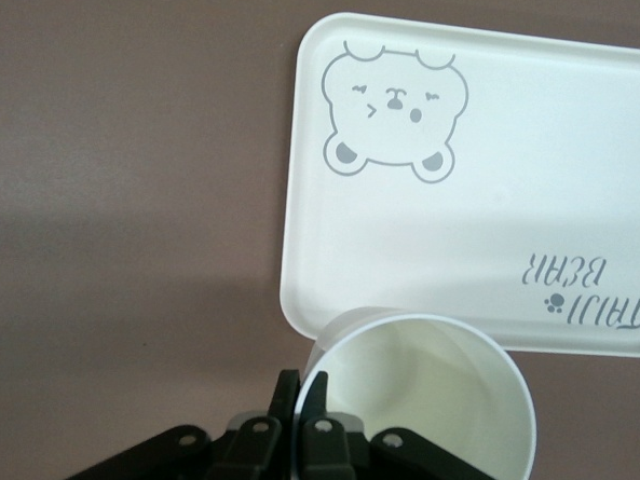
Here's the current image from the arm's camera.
> depth from camera for the cup at pixel x=433, y=398
Use a full sentence.
Judging by eye, the cup at pixel x=433, y=398 is 194 mm from the camera.
> depth from camera for the spot at pixel x=536, y=457
Use a full sentence.
Judging by eye, the spot at pixel x=536, y=457 is 324 mm from the camera.
> depth from camera for the spot at pixel x=396, y=464
Use a full sentence.
Judging by eye, the spot at pixel x=396, y=464 is 100 mm from the camera.
> depth from camera for the spot at pixel x=48, y=346
Use a full sentence.
Judging by eye, the spot at pixel x=48, y=346 is 295 mm from the camera.
